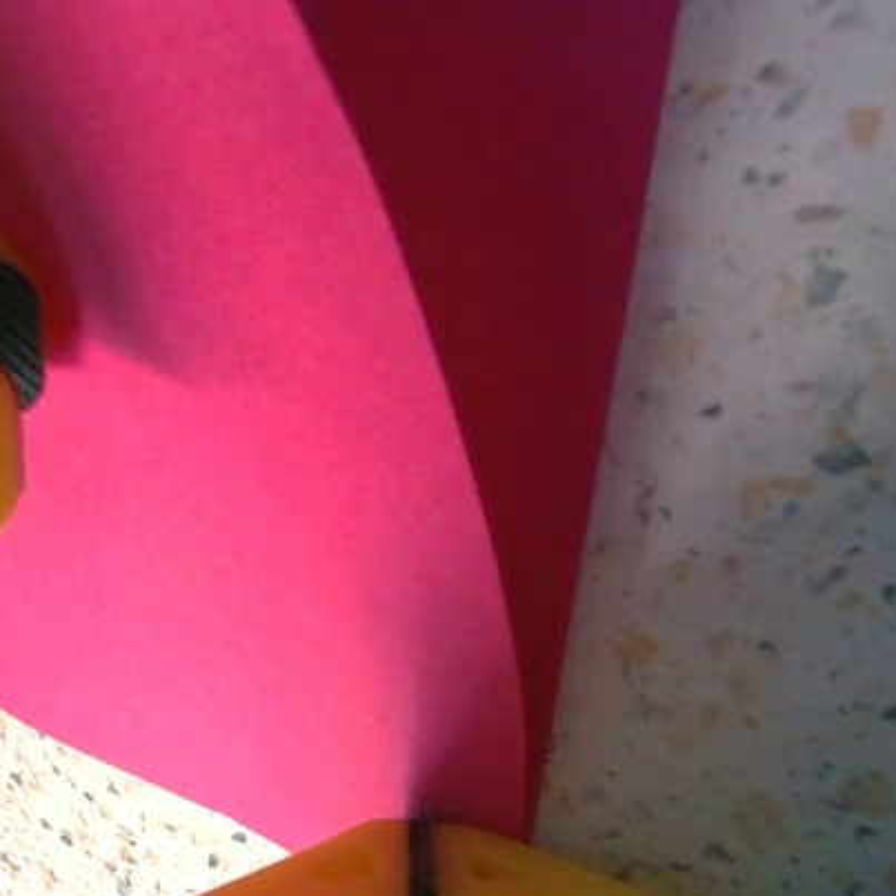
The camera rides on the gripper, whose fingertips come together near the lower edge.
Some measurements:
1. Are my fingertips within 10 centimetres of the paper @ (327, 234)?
Yep.
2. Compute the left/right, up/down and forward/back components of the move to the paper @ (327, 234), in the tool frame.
0.8 centimetres left, 6.3 centimetres up, 0.6 centimetres forward.
